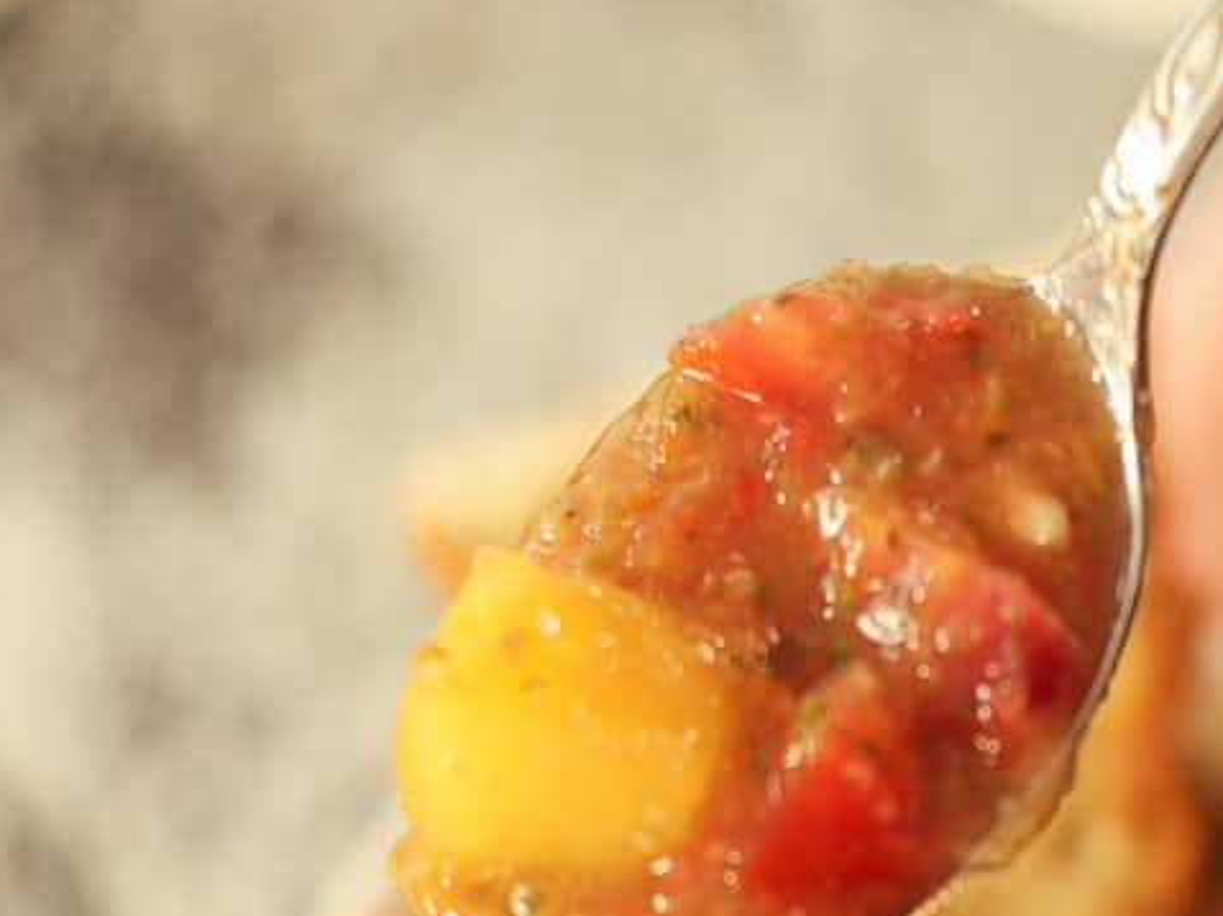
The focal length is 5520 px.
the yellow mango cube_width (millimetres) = 22
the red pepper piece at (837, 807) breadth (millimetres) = 11
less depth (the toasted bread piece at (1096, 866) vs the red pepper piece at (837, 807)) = red pepper piece
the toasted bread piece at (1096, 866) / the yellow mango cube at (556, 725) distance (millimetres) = 114
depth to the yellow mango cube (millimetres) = 387
